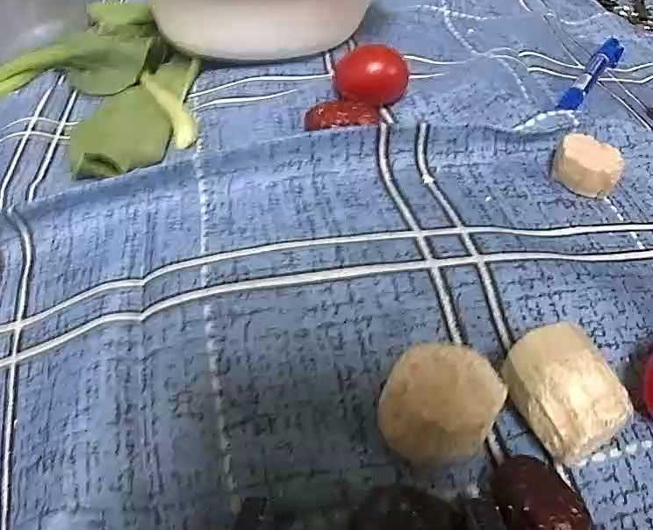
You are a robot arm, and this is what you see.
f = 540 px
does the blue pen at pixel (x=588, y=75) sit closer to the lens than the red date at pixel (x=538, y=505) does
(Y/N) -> N
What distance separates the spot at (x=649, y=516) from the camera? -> ~0.112 m
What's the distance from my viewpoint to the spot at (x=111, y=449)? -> ~0.130 m
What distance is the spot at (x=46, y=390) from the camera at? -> ~0.144 m
